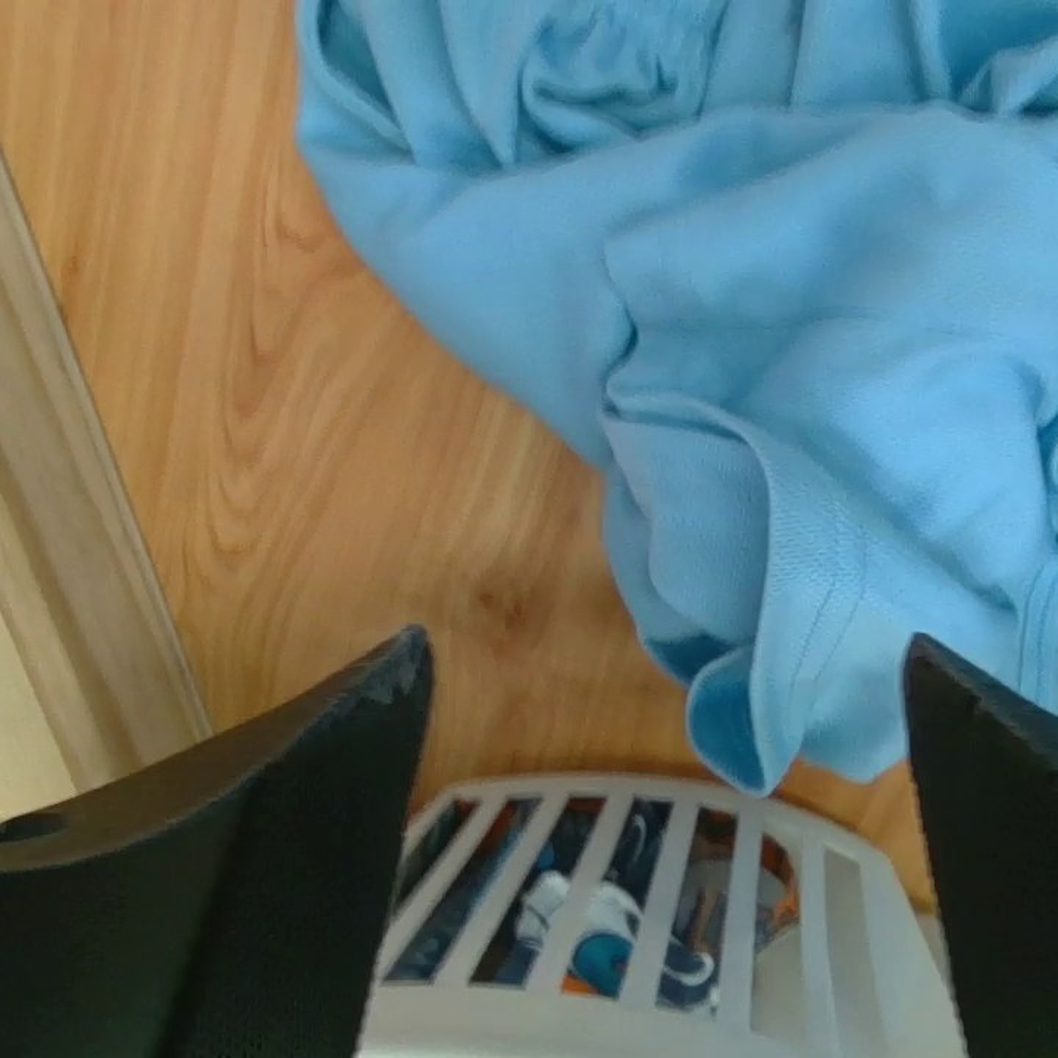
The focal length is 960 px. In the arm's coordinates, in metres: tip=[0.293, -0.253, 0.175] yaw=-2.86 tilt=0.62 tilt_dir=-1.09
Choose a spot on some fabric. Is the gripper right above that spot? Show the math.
Fabric: pixel (838, 244)
Spot straight below the gripper: (715, 533)
Error right in the image ≈ 0.025 m
Error up in the image ≈ 0.065 m
Image right, in the arm's axes = (cos(yaw), sin(yaw)) = (cos(-2.86), sin(-2.86)) = (-0.961, -0.278)
Image up, in the arm's axes = (-sin(yaw), cos(yaw)) = (0.278, -0.961)
Move = error right * image right + error up * image up = 0.025 * (-0.961, -0.278) + 0.065 * (0.278, -0.961) = (-0.006, -0.069) m
Target = tip + move = (0.293, -0.253) + (-0.006, -0.069) = (0.287, -0.322) m
Distance to move = sqrt((-0.006)^2 + (-0.069)^2) = 0.069 m
Lined up (within 0.02 m)? 0.069 >= 0.02, so no
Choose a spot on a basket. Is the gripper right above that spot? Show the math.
Basket: pixel (570, 949)
Spot straight below the gripper: (715, 533)
Error right in the image ≈ -0.031 m
Error up in the image ≈ -0.103 m
Image right, in the arm's axes = (cos(yaw), sin(yaw)) = (cos(-2.86), sin(-2.86)) = (-0.961, -0.278)
Image up, in the arm's axes = (-sin(yaw), cos(yaw)) = (0.278, -0.961)
Move = error right * image right + error up * image up = -0.031 * (-0.961, -0.278) + (-0.103) * (0.278, -0.961) = (0.001, 0.108) m
Target = tip + move = (0.293, -0.253) + (0.001, 0.108) = (0.294, -0.145) m
Distance to move = sqrt(0.001^2 + 0.108^2) = 0.108 m
Lined up (within 0.02 m)? 0.108 >= 0.02, so no
